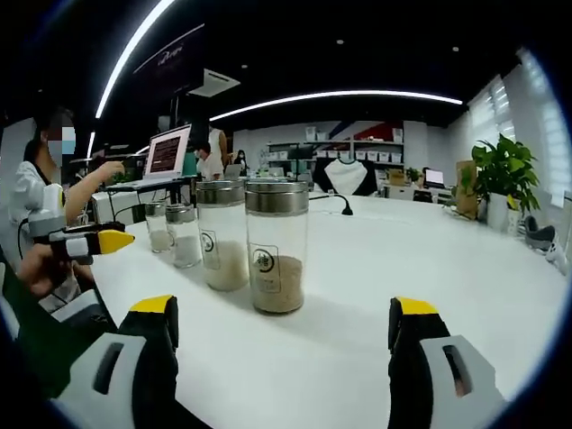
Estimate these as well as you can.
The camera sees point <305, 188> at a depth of 15 centimetres.
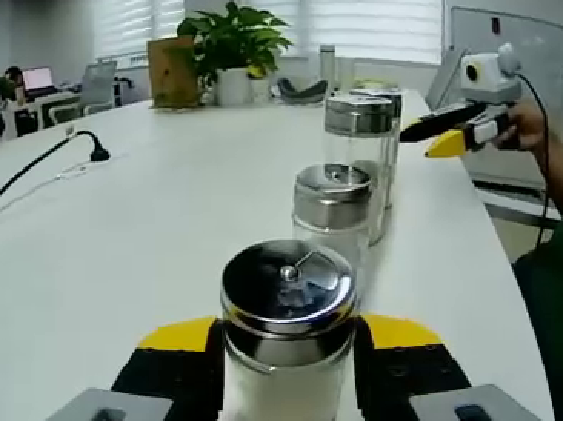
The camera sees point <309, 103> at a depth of 104 centimetres.
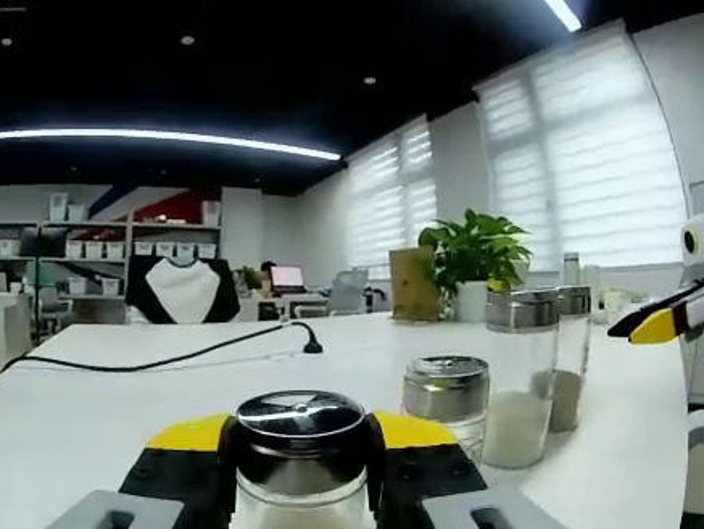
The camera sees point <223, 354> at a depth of 57 centimetres.
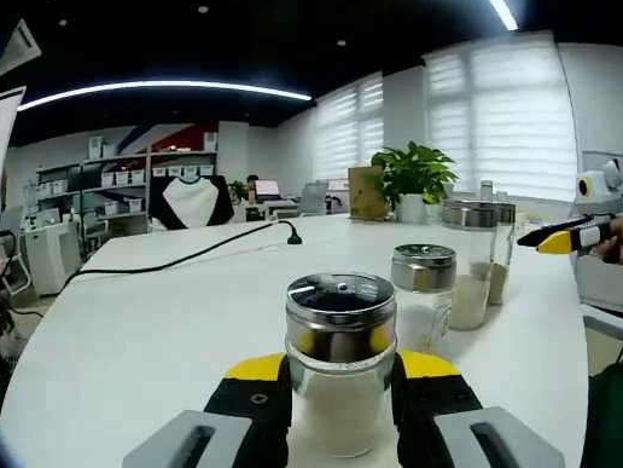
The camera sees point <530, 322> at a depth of 18 centimetres.
